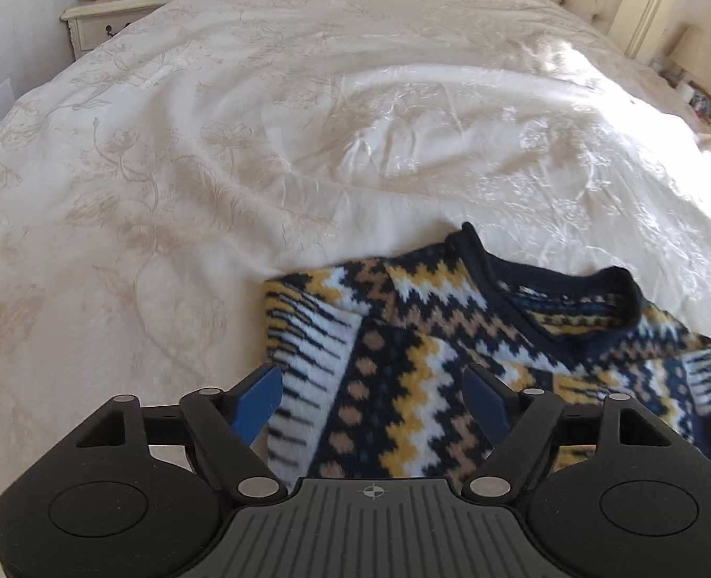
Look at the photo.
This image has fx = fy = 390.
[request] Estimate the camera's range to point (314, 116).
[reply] 41.4 centimeters
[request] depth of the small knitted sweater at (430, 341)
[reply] 25.3 centimeters
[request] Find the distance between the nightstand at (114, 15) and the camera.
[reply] 91.2 centimeters
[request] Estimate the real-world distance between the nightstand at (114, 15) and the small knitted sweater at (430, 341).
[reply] 148.4 centimeters
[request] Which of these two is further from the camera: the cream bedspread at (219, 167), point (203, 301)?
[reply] the cream bedspread at (219, 167)
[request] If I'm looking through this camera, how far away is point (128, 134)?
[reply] 34.6 centimeters
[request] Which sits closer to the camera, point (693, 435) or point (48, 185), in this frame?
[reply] point (693, 435)
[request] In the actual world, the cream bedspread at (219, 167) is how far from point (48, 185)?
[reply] 17.5 centimeters
